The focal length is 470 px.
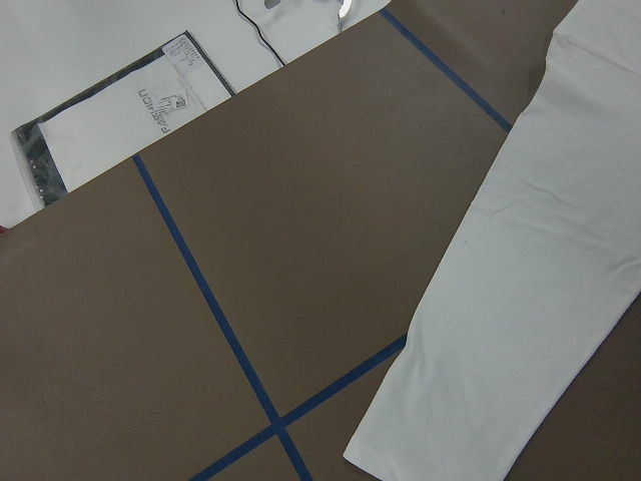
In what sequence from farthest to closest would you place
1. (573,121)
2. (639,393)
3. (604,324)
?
(573,121) → (604,324) → (639,393)

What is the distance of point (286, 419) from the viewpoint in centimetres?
46.0

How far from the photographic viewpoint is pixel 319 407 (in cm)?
46.0

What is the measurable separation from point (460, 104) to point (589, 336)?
30.5 centimetres

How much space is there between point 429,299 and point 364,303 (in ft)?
0.223

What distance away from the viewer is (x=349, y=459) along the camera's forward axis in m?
0.436

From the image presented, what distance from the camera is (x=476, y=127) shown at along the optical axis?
1.843ft

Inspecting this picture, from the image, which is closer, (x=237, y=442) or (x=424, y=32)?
(x=237, y=442)

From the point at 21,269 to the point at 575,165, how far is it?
0.670 meters

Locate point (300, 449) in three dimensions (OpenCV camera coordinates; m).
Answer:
(-0.019, 0.198, 0.447)

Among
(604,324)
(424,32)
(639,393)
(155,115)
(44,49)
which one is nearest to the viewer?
(639,393)

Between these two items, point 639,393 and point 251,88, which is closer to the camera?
point 639,393

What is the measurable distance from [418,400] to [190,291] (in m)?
0.273

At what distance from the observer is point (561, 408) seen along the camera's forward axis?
0.427 m

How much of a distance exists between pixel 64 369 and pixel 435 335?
0.405 meters

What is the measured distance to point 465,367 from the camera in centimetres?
45.3

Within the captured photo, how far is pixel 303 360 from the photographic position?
0.481 m

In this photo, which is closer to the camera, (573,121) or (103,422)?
(103,422)

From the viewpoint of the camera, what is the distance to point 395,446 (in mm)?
435

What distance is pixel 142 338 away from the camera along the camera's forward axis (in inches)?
20.35

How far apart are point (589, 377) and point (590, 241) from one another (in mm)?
140

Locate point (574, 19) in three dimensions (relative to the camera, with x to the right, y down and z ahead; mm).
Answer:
(330, -291, 603)

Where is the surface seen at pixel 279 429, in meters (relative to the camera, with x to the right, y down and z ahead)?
(-0.040, 0.183, 0.458)
